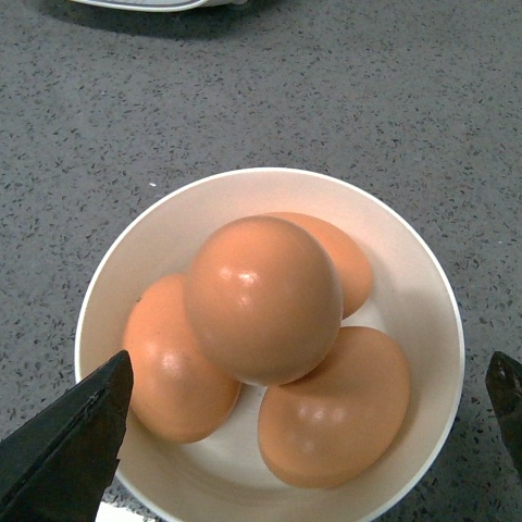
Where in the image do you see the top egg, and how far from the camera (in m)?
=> [264, 297], 0.100 m
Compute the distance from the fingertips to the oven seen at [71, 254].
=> Not found
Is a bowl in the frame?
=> Yes
